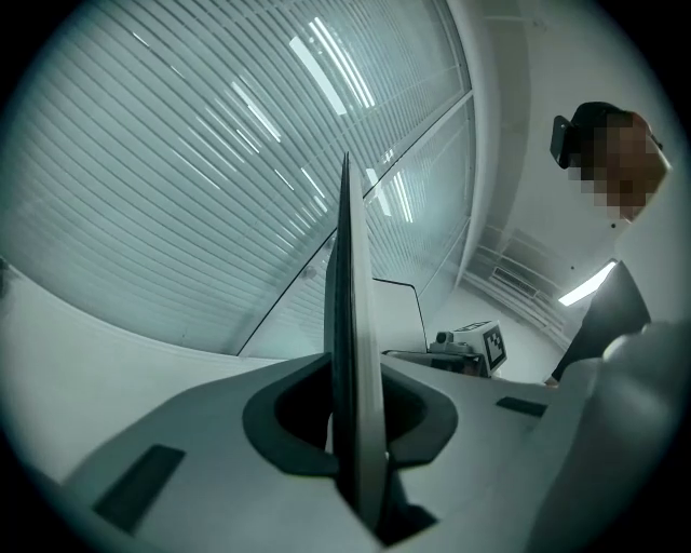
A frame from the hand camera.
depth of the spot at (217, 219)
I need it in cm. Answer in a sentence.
The estimated depth of the spot at (217, 219) from the camera is 26.4cm.
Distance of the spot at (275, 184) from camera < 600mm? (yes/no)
yes
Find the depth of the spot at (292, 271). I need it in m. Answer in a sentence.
The range from the camera to the spot at (292, 271) is 0.444m.
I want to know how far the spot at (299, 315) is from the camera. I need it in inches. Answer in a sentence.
The estimated depth of the spot at (299, 315) from the camera is 21.7in.
